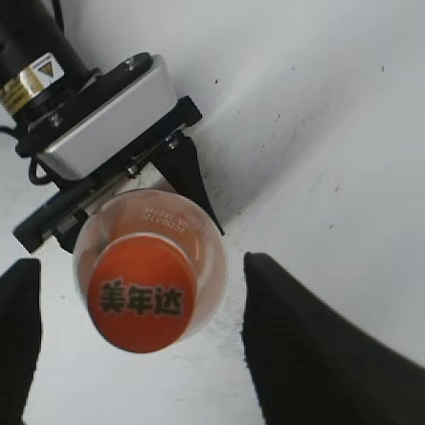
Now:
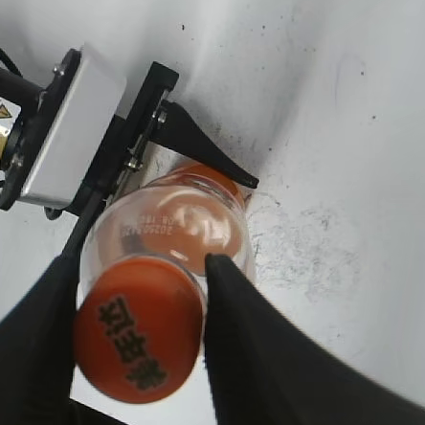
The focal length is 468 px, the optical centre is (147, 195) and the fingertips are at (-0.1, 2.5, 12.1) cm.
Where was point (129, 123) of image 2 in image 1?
[145, 135]
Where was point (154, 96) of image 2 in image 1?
[174, 124]
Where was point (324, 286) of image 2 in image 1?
[237, 346]
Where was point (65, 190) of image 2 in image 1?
[83, 166]
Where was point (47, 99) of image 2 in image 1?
[101, 80]
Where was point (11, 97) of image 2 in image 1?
[60, 59]
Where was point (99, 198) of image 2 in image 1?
[90, 186]
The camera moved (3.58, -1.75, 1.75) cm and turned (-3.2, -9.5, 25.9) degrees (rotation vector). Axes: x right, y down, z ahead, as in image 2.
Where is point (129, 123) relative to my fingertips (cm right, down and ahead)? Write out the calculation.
In image 1: (145, 135)
Lens distortion: small
Without the rotation = (145, 135) rotated by (3.2, 9.5, -25.9) degrees = (188, 98)
Shift in x = 188 − 129 = 59 px
Pixels from centre = 188 − 147 = 41 px
Depth = (focal length × move right − pixels from centre × move ahead) / shift = (468 × 3.58 − 41 × 1.75) / 59 = (1675.44 − 71.75) / 59 = 1603.69 / 59 = 27.2 cm
Right of the camera = (x − centre x) × depth / focal length = (129 − 147) × 27.2 / 468 = -1.0 cm
Down from the camera = (y − centre y) × depth / focal length = (123 − 195) × 27.2 / 468 = -4.2 cm
Offset = (right, down, depth) − fingertips = (-1.0, -4.2, 27.2) − (-0.1, 2.5, 12.1) = (-0.9, -6.7, 15.1) cm
Would closing now pinch that exact spot? no
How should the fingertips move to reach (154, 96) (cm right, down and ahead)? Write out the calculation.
In image 1: (174, 124)
Lens distortion: small
Without the rotation = (174, 124) rotated by (3.2, 9.5, -25.9) degrees = (210, 74)
Shift in x = 210 − 154 = 56 px
Pixels from centre = 210 − 147 = 63 px
Depth = (focal length × move right − pixels from centre × move ahead) / shift = (468 × 3.58 − 63 × 1.75) / 56 = (1675.44 − 110.25) / 56 = 1565.19 / 56 = 27.9 cm
Right of the camera = (x − centre x) × depth / focal length = (154 − 147) × 27.9 / 468 = 0.4 cm
Down from the camera = (y − centre y) × depth / focal length = (96 − 195) × 27.9 / 468 = -5.9 cm
Offset = (right, down, depth) − fingertips = (0.4, -5.9, 27.9) − (-0.1, 2.5, 12.1) = (0.5, -8.4, 15.8) cm
Would closing now pinch that exact spot? no
